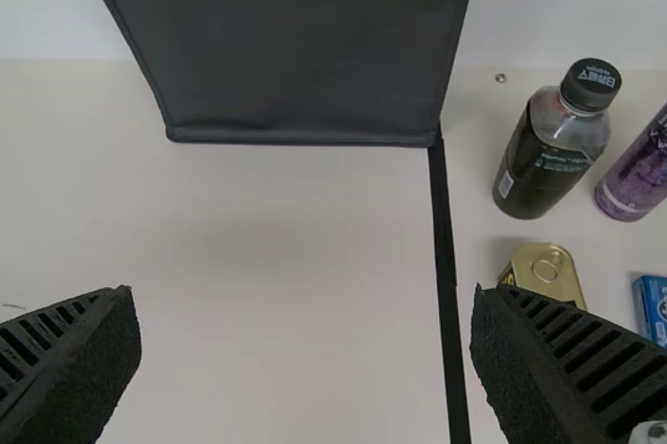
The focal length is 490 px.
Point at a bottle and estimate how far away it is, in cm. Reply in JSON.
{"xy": [561, 132], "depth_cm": 39.5}
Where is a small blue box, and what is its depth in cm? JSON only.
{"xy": [658, 296], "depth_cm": 45.1}
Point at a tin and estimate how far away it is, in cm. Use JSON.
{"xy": [540, 268], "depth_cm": 43.2}
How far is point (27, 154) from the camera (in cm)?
53.0
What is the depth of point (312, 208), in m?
0.51
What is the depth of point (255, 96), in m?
0.48
